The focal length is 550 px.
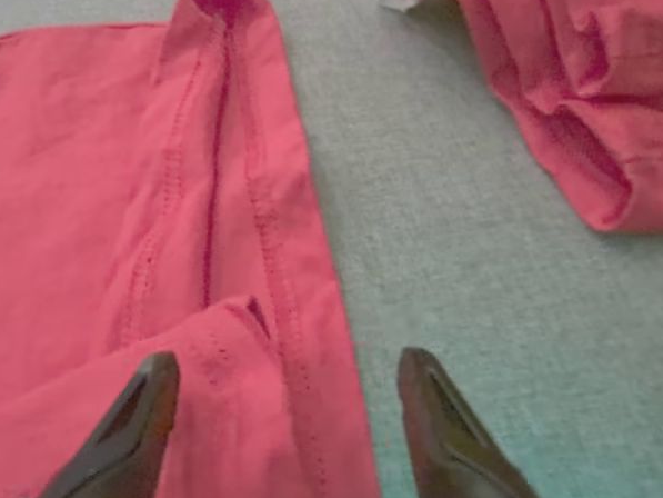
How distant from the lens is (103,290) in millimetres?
132

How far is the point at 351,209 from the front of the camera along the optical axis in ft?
0.48

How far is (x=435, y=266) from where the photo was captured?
136 mm

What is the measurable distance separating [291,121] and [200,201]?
0.04 m

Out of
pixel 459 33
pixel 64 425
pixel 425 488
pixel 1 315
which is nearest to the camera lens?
pixel 425 488

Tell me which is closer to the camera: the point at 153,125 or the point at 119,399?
the point at 119,399

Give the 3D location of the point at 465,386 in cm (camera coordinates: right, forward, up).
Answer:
(2.8, 11.6, -2.9)

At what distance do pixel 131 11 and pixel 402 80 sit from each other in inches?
4.64

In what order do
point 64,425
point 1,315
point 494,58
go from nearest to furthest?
point 64,425 < point 1,315 < point 494,58

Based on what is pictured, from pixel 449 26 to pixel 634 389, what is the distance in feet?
0.45

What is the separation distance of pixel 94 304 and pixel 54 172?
54 millimetres

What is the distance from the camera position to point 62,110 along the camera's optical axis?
0.18 meters

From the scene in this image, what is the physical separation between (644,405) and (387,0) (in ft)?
0.52

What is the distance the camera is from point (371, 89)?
17.9 centimetres

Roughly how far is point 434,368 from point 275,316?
0.138 feet

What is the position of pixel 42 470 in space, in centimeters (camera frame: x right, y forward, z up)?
(-5.6, 9.7, -4.3)

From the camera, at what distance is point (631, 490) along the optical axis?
104 millimetres

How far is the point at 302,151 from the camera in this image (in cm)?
15.4

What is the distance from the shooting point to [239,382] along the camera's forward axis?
10.7 centimetres

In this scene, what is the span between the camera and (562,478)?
4.13 inches

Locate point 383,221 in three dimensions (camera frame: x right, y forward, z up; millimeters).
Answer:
(13, 145, 7)

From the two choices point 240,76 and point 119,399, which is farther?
point 240,76

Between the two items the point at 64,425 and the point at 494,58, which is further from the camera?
the point at 494,58
